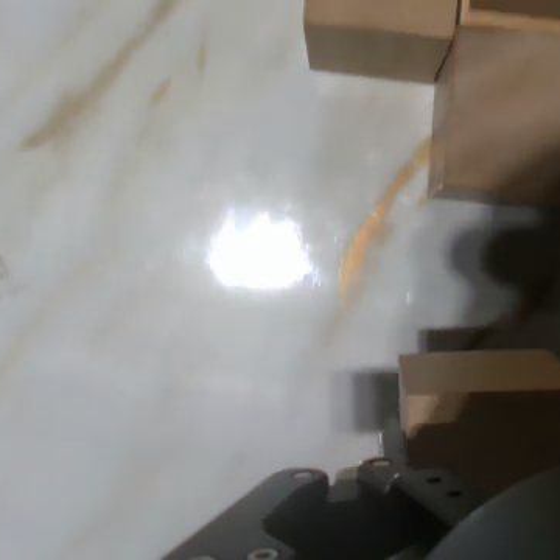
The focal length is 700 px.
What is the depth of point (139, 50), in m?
0.32
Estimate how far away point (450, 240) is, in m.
0.33
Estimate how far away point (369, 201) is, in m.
0.33
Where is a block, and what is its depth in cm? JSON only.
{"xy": [375, 38], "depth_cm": 27.2}
